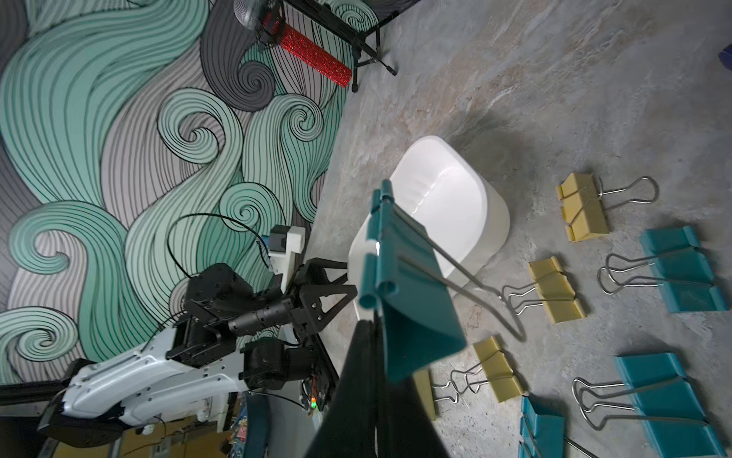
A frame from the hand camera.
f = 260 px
The spot at pixel (564,222) lies at roughly 22 centimetres from the camera.
The spot at pixel (595,216) appears at a camera distance of 20 centimetres.
Looking at the spot at pixel (126,299) and the spot at pixel (557,220), what sits nearer the lens is the spot at pixel (557,220).
As for the spot at pixel (525,417) and the spot at pixel (469,214), the farther away is the spot at pixel (469,214).
In camera coordinates, the spot at pixel (184,131) has a depth of 63 centimetres.
A string stretched from the spot at pixel (469,214) to the spot at pixel (525,417) would measure 18 centimetres.
